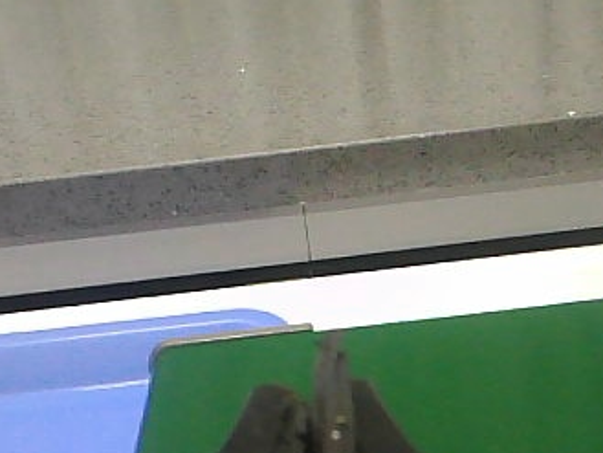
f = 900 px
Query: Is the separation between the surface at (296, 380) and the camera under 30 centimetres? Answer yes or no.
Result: no
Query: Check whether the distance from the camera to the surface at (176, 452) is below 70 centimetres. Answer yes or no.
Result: yes
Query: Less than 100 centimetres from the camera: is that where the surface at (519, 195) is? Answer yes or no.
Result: yes
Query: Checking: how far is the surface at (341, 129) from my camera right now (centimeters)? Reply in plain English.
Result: The estimated depth of the surface at (341, 129) from the camera is 60.2 centimetres.
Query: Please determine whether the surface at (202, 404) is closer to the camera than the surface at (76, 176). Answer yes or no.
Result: yes
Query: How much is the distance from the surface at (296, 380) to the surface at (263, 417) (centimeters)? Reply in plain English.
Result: The surface at (263, 417) lies at a distance from the surface at (296, 380) of about 29.9 centimetres.
